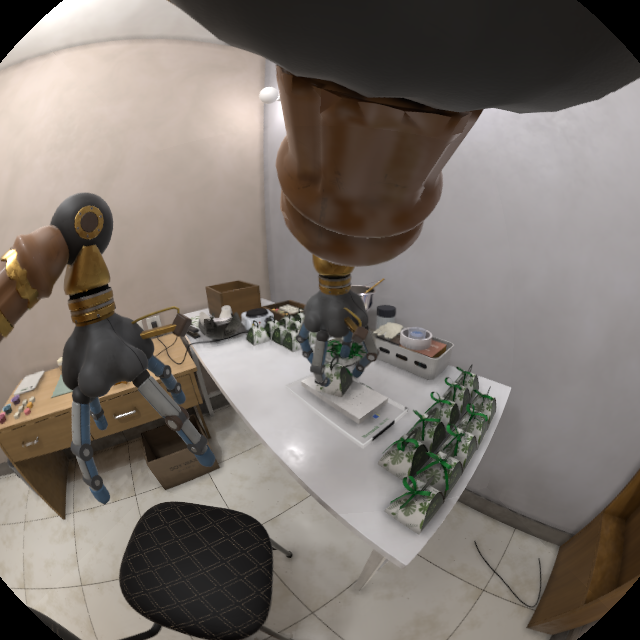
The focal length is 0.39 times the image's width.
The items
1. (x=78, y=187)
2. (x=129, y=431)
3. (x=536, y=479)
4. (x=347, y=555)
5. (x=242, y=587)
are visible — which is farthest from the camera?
(x=129, y=431)

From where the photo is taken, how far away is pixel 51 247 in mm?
123

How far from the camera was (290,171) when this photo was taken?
0.092m

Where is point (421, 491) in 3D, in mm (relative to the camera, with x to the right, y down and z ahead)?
(128, 217, 242)

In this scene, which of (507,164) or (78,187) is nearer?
(507,164)

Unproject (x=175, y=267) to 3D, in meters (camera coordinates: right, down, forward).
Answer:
(-0.808, -0.293, 1.199)

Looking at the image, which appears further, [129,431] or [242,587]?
[129,431]

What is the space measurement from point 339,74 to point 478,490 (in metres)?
1.248

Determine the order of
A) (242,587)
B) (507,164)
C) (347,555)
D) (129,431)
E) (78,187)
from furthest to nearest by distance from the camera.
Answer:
(129,431)
(78,187)
(347,555)
(507,164)
(242,587)

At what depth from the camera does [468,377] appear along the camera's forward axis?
510 mm

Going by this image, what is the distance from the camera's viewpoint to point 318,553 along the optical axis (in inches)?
26.13

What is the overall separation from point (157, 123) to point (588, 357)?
2.100 m

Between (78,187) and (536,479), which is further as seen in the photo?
(78,187)

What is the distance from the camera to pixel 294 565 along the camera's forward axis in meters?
0.609

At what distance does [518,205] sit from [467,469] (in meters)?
0.668

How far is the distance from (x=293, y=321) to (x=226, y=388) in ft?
1.393

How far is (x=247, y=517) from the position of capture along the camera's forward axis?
1.590 ft

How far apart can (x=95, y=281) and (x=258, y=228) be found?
55.97 inches

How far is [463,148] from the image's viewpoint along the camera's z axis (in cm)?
53.8

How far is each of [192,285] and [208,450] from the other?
4.130 feet

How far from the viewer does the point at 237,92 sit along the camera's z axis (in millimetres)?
1059

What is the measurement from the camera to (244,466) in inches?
43.57

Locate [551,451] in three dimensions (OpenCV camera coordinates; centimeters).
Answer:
(78.5, 44.6, 48.6)
